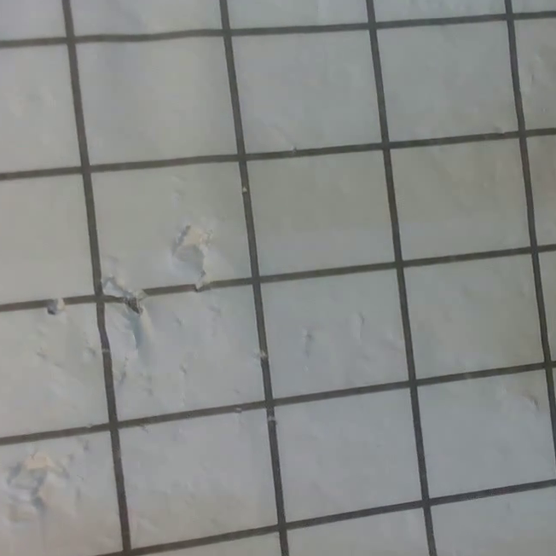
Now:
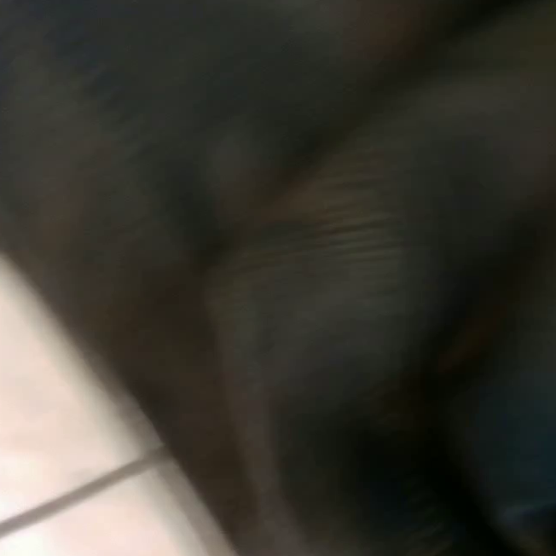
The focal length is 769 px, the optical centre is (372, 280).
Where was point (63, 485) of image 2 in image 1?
[513, 129]
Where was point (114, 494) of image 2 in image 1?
[531, 142]
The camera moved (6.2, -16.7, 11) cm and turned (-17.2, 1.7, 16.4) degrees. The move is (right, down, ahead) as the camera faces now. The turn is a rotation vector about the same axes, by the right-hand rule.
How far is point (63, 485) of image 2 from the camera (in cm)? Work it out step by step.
In image 1: (513, 129)
Lens distortion: small
Corrected for the turn = (513, 129) rotated by (17.2, -1.7, -16.4) degrees = (416, -166)
Shift in y = -166 - 485 = -651 px
Pixels from centre = -166 - 280 = -446 px
Depth = (focal length · move down - pixels from centre · move ahead) / shift = (769 · (-16.7) - (-446) · 11) / (-651) = (-12842.3 - (-4906)) / (-651) = -7936.3 / (-651) = 12.2 cm
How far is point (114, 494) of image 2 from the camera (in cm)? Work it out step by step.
In image 1: (531, 142)
Lens distortion: small
Corrected for the turn = (531, 142) rotated by (17.2, -1.7, -16.4) degrees = (439, -156)
Shift in y = -156 - 494 = -650 px
Pixels from centre = -156 - 280 = -436 px
Depth = (focal length · move down - pixels from centre · move ahead) / shift = (769 · (-16.7) - (-436) · 11) / (-650) = (-12842.3 - (-4796)) / (-650) = -8046.3 / (-650) = 12.4 cm
